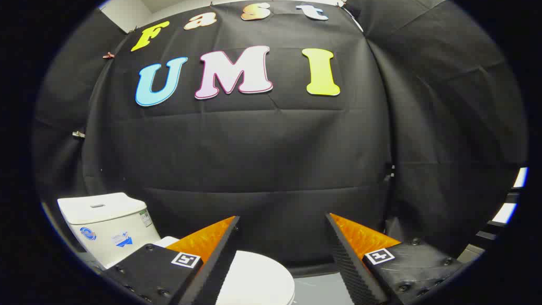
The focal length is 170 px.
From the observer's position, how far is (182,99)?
0.70m

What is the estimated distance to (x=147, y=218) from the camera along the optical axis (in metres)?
0.45

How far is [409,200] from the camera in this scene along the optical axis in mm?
553

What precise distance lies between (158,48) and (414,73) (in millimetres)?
1439

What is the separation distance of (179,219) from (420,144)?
1117mm

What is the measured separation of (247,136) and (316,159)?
0.30m

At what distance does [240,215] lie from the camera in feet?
2.19

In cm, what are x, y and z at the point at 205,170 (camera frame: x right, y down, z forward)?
(-27.5, 8.9, 67.9)

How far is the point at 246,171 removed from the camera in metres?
0.68

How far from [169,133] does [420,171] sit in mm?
1119

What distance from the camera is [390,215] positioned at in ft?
2.21

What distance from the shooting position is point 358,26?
27.80 inches

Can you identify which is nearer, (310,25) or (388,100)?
(388,100)

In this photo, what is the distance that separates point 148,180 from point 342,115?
97.8cm

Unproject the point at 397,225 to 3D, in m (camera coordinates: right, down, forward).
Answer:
(0.622, 0.434, 0.607)

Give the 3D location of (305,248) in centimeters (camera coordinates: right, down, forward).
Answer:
(15.1, 51.3, 67.0)

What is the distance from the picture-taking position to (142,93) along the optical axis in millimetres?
688

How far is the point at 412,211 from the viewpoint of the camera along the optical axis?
530 millimetres

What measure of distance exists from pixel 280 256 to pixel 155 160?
0.77 meters
